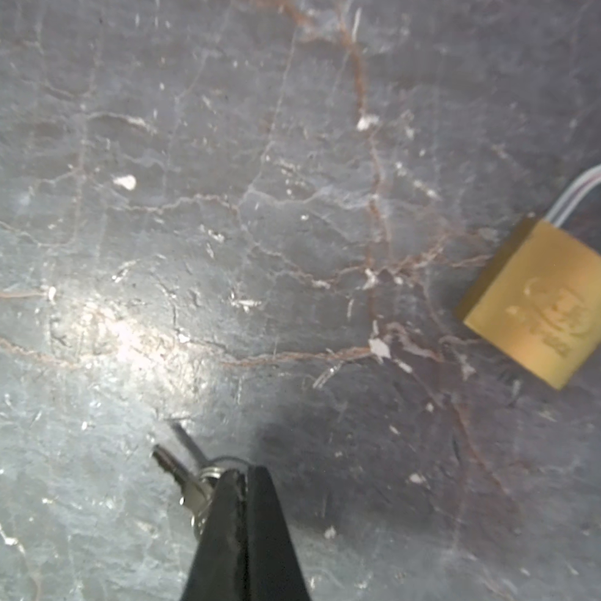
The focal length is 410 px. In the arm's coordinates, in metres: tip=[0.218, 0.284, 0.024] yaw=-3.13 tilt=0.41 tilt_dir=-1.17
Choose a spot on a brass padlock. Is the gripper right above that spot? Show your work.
Brass padlock: pixel (547, 300)
Going straight down, the gripper lands at: (249, 468)
Error right in the picture ≈ 0.062 m
Error up in the picture ≈ 0.044 m
Picture right, in the arm's axes = (cos(yaw), sin(yaw)) = (cos(-3.13), sin(-3.13)) = (-1.000, -0.012)
Picture up, in the arm's axes = (-sin(yaw), cos(yaw)) = (0.012, -1.000)
Move = error right · picture right + error up · picture up = 0.062 · (-1.000, -0.012) + 0.044 · (0.012, -1.000) = (-0.061, -0.045) m
New position = tip + move = (0.218, 0.284) + (-0.061, -0.045) = (0.157, 0.239) m
Length of the move = √((-0.061)² + (-0.045)²) = 0.076 m
Lined up (within 0.02 m)? 0.076 ≥ 0.02, so no
